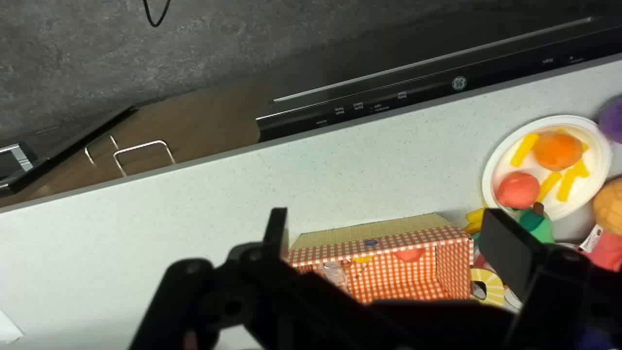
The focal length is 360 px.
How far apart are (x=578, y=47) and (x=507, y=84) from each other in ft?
0.381

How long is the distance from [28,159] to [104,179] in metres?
0.345

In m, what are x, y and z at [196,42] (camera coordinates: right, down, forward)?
(-0.427, -0.494, 1.315)

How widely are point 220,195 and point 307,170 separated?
5.74 inches

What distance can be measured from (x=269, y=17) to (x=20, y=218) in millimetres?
989

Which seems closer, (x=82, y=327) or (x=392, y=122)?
(x=392, y=122)

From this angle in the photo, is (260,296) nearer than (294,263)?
Yes

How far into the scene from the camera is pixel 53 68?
4.496 feet

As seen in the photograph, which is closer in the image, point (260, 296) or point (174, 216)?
point (260, 296)

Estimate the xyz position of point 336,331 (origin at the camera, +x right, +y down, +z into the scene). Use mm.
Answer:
(5, 34, 78)

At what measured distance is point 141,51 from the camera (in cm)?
133.4

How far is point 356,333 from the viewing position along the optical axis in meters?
0.075

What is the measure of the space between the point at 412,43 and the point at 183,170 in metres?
0.520

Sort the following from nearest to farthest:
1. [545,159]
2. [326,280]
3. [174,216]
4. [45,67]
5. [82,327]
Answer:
[326,280] < [545,159] < [174,216] < [82,327] < [45,67]

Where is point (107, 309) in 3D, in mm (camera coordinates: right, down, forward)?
(-395, 258, 688)

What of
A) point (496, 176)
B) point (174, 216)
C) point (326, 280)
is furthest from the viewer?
point (174, 216)

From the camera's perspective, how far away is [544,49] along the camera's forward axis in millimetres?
503

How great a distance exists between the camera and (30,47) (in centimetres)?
133.3

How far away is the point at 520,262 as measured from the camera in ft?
0.422

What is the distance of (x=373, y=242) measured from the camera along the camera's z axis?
513 millimetres

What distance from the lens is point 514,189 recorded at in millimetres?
499

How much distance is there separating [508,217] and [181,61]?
4.622ft

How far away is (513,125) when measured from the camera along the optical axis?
502mm
